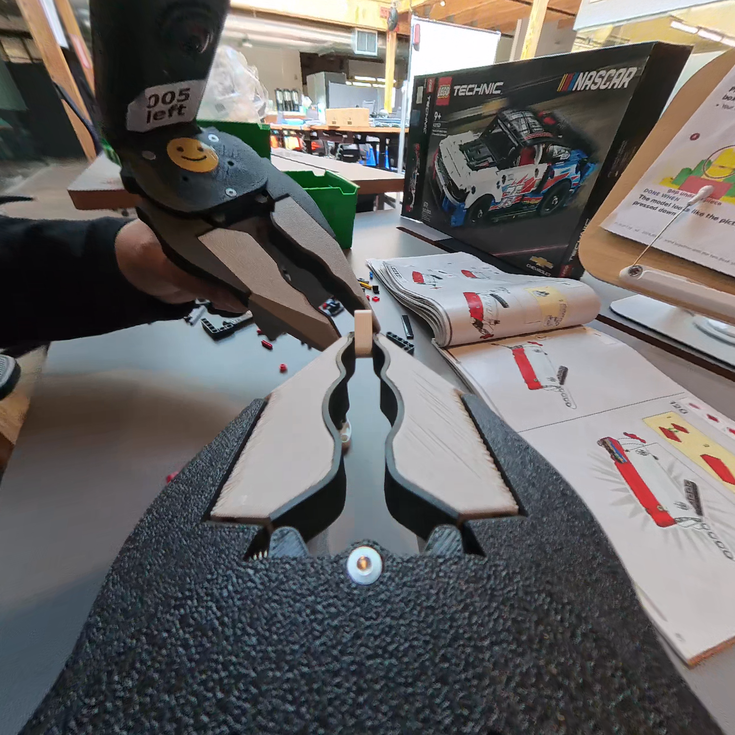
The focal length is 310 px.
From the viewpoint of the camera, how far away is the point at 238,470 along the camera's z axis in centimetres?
7.2

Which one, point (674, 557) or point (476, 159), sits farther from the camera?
point (476, 159)

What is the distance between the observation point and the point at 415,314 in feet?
1.284

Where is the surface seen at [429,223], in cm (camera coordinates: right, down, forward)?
(14.2, -33.0, 70.8)

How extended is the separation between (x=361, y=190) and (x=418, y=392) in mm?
824

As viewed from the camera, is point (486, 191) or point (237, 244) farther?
point (486, 191)

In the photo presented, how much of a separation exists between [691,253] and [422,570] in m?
0.419

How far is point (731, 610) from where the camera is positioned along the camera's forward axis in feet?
0.511

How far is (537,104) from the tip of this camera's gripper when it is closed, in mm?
513

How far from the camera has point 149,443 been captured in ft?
0.753

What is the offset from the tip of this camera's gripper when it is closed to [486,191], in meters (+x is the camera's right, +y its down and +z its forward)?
(0.212, -0.299, 0.396)

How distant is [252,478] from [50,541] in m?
0.200

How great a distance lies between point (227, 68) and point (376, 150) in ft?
10.524

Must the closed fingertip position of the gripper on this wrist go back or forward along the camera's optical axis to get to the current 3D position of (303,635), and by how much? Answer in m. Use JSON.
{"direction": "back", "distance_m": 0.109}

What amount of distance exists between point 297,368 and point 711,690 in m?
0.309

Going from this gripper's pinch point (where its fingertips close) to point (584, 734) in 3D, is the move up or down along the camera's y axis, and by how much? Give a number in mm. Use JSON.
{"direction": "down", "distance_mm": 57}

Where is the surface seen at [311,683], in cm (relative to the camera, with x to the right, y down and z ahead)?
(-0.7, 4.1, 4.0)

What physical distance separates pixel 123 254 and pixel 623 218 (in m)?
0.485

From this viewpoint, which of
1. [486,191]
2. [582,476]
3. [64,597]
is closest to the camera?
[64,597]

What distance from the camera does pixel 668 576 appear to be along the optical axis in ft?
0.549

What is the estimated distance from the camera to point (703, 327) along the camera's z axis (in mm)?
369

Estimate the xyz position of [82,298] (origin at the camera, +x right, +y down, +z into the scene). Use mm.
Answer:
(-224, -54, 242)

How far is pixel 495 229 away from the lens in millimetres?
551

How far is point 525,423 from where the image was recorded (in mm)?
249

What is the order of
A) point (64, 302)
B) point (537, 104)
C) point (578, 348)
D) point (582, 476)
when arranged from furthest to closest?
point (537, 104) → point (578, 348) → point (64, 302) → point (582, 476)

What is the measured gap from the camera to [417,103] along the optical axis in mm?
635
